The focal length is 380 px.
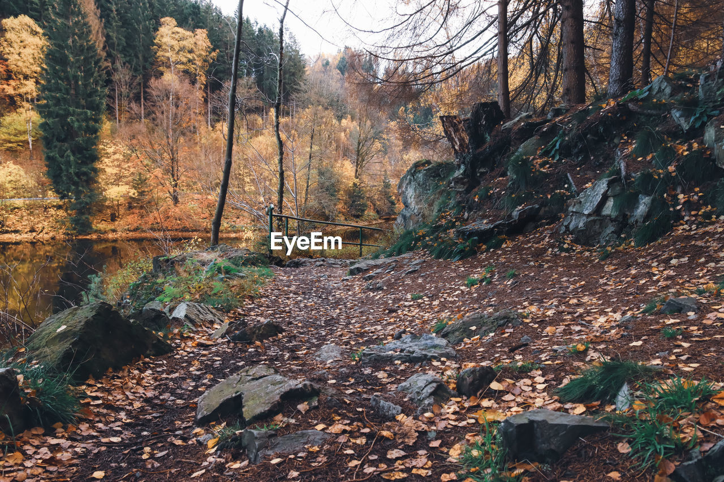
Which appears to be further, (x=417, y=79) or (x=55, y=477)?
(x=417, y=79)

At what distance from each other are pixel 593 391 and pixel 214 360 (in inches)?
131

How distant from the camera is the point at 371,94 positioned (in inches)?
351

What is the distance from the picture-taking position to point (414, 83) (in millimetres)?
8695

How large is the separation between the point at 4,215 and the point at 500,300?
24.9m

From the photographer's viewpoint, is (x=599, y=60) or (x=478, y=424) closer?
(x=478, y=424)

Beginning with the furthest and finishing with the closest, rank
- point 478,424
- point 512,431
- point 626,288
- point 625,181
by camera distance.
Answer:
point 625,181, point 626,288, point 478,424, point 512,431

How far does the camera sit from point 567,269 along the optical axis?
16.0 ft

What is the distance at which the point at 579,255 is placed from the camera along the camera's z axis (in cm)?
512

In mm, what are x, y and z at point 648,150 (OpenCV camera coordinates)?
(4019, -1270, 5367)

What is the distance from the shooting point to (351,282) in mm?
7941

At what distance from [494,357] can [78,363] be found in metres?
3.29

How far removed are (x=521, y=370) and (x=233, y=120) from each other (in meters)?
8.49

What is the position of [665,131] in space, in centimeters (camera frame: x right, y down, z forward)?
(425, -153, 535)

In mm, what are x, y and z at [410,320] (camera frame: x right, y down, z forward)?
(630, 1028, 4930)

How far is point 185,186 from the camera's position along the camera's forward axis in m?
22.6

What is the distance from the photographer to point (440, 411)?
8.02ft

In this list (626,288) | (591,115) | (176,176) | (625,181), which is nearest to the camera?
(626,288)

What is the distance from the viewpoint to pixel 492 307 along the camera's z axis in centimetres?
441

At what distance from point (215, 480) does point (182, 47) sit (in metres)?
38.6

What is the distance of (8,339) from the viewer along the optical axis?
14.2 ft

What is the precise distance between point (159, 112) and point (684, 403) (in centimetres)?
2870
